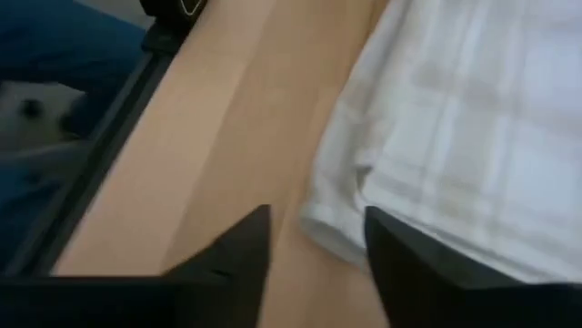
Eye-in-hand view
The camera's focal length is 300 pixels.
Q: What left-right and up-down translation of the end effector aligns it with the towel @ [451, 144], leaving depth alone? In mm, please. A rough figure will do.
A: Right 73 millimeters, up 12 millimeters.
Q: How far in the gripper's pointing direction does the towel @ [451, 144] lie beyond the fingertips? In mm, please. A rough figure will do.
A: Approx. 54 millimeters.
